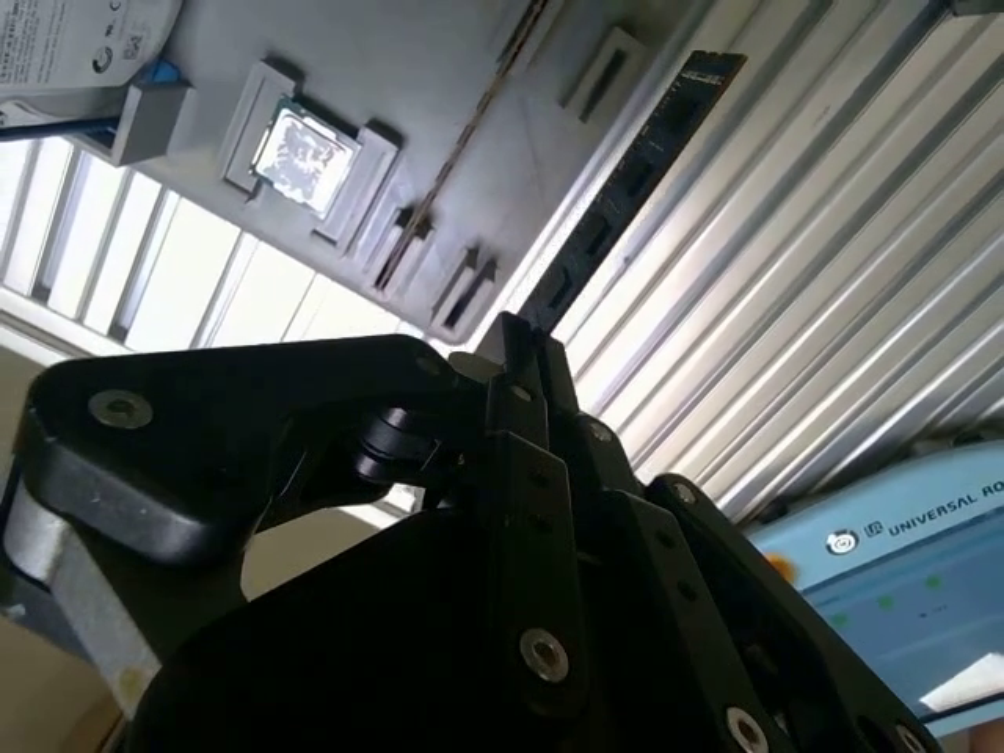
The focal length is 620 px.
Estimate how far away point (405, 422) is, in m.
0.103
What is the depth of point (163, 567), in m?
0.067
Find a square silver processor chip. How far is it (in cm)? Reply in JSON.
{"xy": [305, 157], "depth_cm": 26.0}
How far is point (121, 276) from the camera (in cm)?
30.8
